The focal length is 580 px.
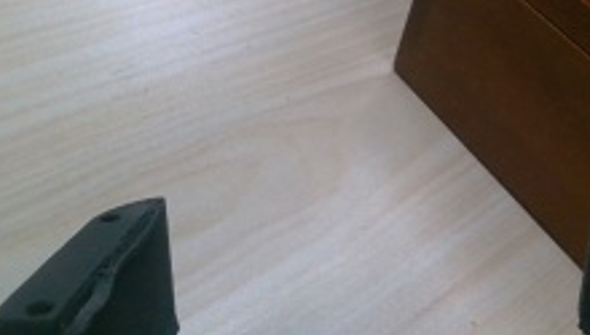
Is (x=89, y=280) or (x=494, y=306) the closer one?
(x=89, y=280)

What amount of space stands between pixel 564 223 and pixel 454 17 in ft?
0.22

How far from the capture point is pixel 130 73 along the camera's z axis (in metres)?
0.18

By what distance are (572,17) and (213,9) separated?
118 mm

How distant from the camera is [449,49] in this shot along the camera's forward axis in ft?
0.57

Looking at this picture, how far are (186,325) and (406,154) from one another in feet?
0.27

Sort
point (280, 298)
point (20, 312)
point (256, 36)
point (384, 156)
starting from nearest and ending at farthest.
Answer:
point (20, 312), point (280, 298), point (384, 156), point (256, 36)

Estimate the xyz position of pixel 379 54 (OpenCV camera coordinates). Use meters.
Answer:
(0.029, -0.039, 0.202)

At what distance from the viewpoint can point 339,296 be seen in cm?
14.7

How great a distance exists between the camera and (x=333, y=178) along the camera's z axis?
0.17 m

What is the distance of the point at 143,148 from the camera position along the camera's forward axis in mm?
168

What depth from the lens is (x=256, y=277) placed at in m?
0.15

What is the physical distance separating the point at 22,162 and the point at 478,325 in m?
0.13

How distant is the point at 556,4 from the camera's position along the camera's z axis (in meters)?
0.14

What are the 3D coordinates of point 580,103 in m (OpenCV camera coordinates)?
(0.071, -0.016, 0.142)

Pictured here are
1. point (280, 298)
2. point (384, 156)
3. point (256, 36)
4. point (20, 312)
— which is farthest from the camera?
point (256, 36)

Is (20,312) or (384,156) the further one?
(384,156)

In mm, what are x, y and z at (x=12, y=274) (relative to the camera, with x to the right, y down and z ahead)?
(-68, 26, 142)

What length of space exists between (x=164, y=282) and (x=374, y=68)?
0.416 feet

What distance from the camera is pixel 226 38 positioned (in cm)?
19.8

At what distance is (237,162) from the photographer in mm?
168

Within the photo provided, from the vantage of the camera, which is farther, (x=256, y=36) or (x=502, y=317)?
(x=256, y=36)

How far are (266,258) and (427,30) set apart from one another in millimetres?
85
